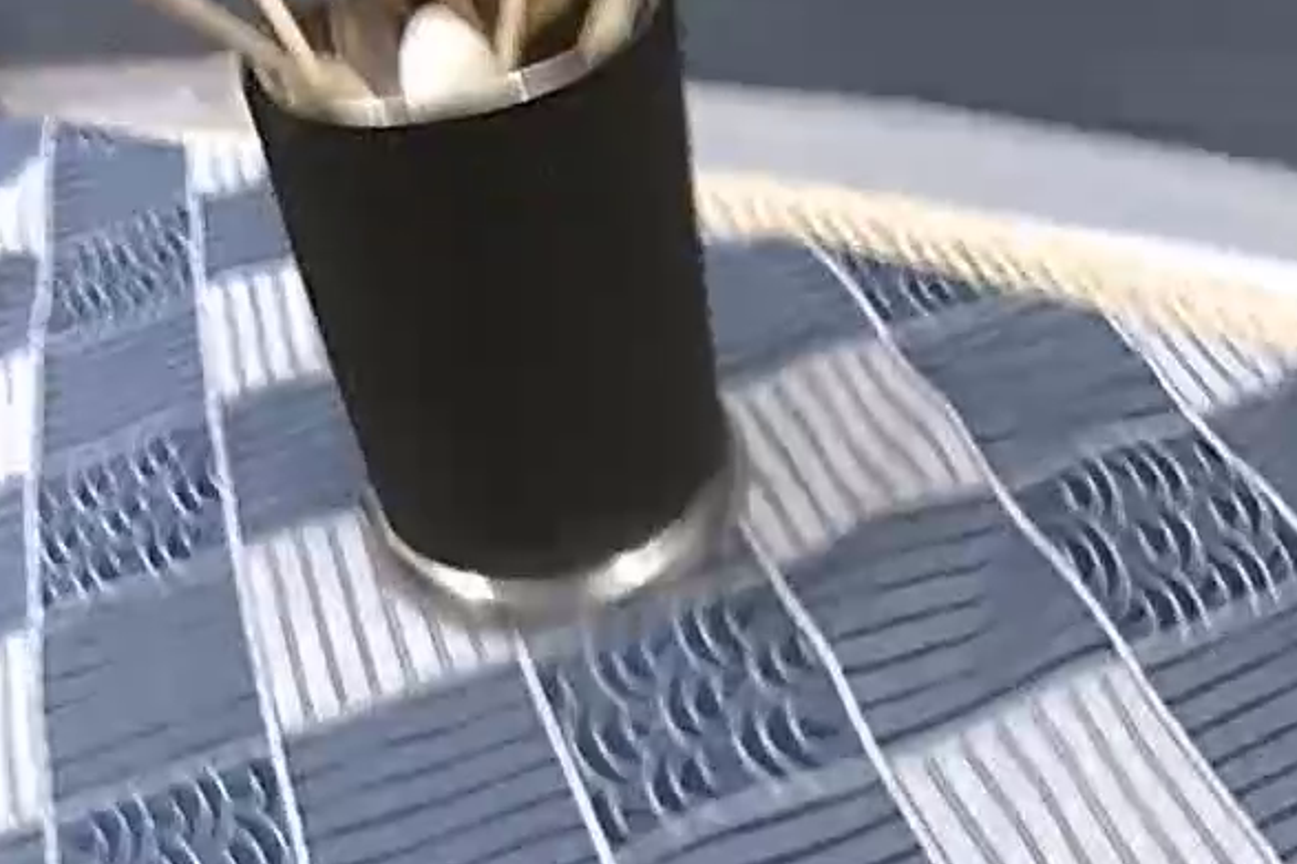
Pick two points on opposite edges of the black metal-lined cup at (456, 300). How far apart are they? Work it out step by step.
True size ≈ 9.7 cm
Edges: (324, 339), (696, 231)
Size in the image = √((696 − 324)² + (339 − 231)²) = 387 px
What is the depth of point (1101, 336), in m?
0.45
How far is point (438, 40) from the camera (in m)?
0.29
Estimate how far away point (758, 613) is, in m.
0.38
